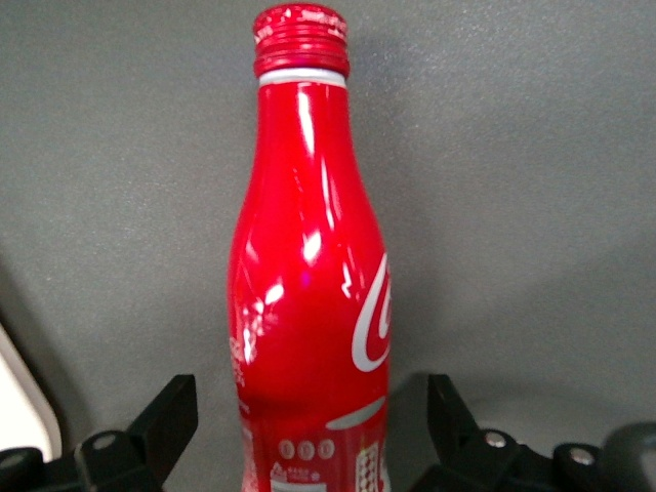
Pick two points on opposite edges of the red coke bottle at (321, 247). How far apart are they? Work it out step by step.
Physical span ≈ 4.5 cm
Edges: (232, 247), (383, 247)
Span in pixels = 383 - 232 = 151 px
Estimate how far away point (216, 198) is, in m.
0.153
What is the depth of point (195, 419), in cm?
13.9
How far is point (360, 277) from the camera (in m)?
0.108
